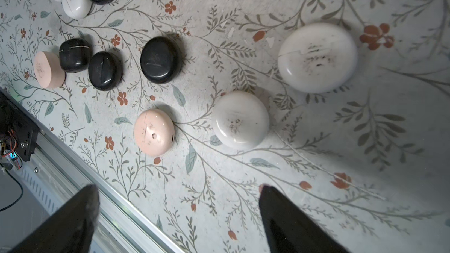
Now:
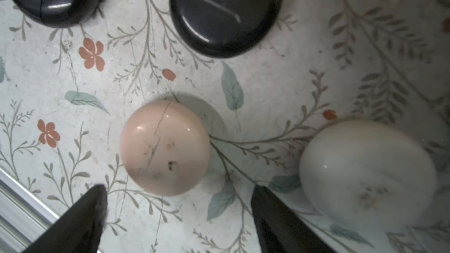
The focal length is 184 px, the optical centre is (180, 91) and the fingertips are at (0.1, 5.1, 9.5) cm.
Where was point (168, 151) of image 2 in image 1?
[150, 129]
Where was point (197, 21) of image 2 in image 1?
[151, 72]
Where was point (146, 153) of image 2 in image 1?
[142, 133]
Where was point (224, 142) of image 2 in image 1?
[183, 124]
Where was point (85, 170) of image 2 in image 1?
[126, 159]
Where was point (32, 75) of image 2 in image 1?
[101, 115]
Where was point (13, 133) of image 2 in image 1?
[95, 147]
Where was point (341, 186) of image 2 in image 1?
[221, 124]
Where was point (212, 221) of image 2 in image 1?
[189, 174]
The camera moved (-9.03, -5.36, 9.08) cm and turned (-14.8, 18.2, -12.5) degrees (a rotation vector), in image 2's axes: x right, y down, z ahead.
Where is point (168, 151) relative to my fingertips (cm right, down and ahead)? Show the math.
In image 1: (150, 129)
Lens distortion: small
Without the rotation = (150, 129) rotated by (14.8, -18.2, 12.5) degrees = (82, 67)
Parallax in x = 82 - 168 = -86 px
Pixels from centre = 82 - 180 = -98 px
Depth = (focal length * move right - pixels from centre * move ahead) / parallax = (184 * (-9.03) - (-98) * 9.08) / (-86) = (-1661.52 - (-889.84)) / (-86) = -771.68 / (-86) = 9.0 cm
Right of the camera ~ -0.6 cm
Down from the camera ~ 2.7 cm
From the fingertips = (right, down, depth) - fingertips = (-0.6, 2.7, 9.0) - (0.1, 5.1, 9.5) = (-0.7, -2.4, -0.5) cm
Would the fingertips close on that exact spot? no
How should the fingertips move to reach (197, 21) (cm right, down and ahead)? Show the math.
In image 1: (151, 72)
Lens distortion: small
Without the rotation = (151, 72) rotated by (14.8, -18.2, 12.5) degrees = (93, 2)
Parallax in x = 93 - 197 = -104 px
Pixels from centre = 93 - 180 = -87 px
Depth = (focal length * move right - pixels from centre * move ahead) / parallax = (184 * (-9.03) - (-87) * 9.08) / (-104) = (-1661.52 - (-789.96)) / (-104) = -871.56 / (-104) = 8.4 cm
Right of the camera ~ 0.8 cm
Down from the camera ~ -2.9 cm
From the fingertips = (right, down, depth) - fingertips = (0.8, -2.9, 8.4) - (0.1, 5.1, 9.5) = (0.7, -8.0, -1.1) cm
Would the fingertips close on that exact spot? no
